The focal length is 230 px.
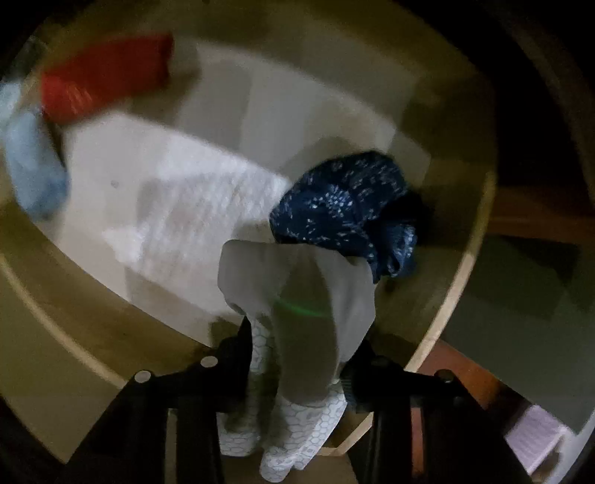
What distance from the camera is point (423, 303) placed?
115mm

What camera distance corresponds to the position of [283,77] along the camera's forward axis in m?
0.136

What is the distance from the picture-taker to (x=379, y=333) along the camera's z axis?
14.2 cm

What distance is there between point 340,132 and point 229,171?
0.085 meters

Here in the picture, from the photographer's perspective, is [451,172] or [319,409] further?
[451,172]

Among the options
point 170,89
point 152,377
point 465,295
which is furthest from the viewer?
point 465,295

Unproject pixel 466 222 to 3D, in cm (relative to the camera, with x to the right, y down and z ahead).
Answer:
(9.8, -2.0, 10.2)

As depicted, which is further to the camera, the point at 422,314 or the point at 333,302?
the point at 422,314

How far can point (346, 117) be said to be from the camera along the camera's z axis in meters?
0.147

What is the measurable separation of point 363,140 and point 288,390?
0.166 meters

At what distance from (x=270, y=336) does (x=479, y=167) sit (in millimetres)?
152

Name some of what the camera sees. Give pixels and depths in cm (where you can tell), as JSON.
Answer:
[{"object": "open drawer", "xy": [465, 261], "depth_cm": 9.7}, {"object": "red roll", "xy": [108, 77]}, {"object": "crumpled dark blue garment", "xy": [349, 208]}]

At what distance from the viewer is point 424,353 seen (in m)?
0.104

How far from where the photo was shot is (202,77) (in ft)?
0.420

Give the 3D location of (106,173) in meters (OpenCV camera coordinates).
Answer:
(-0.151, -0.068, 0.130)

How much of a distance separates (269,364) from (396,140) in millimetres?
178

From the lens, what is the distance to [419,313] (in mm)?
114

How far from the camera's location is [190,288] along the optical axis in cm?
15.3
